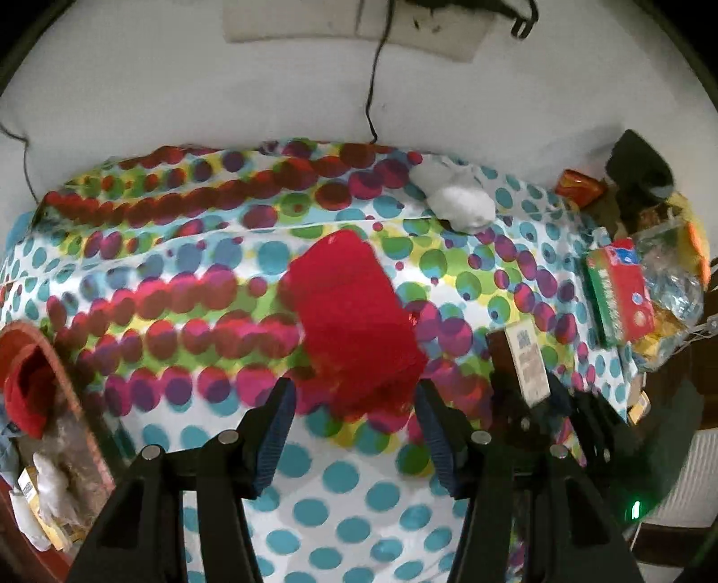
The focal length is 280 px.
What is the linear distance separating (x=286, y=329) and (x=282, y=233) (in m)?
0.071

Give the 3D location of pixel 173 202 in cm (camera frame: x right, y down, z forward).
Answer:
(-15.8, -9.4, 19.1)

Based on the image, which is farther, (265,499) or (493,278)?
(493,278)

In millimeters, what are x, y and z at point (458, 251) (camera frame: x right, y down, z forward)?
(86, -47, 212)

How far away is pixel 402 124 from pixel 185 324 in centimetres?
24.0

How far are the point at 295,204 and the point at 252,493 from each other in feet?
0.647

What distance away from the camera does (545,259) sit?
0.231 metres

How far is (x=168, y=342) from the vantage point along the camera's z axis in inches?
6.47

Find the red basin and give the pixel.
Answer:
(80, 447)

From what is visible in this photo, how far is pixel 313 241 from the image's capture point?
19.3cm

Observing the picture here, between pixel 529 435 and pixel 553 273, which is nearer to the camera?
pixel 529 435

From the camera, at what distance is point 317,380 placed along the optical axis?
0.572 feet

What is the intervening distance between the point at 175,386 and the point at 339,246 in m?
0.147

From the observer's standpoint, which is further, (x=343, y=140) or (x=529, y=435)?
(x=343, y=140)

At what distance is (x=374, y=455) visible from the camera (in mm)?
166

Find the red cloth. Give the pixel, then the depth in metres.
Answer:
(355,323), 0.136 metres

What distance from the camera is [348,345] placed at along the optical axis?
0.135 metres

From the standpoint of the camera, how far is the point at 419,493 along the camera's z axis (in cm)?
16.2

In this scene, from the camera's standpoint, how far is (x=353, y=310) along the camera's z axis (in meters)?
0.137
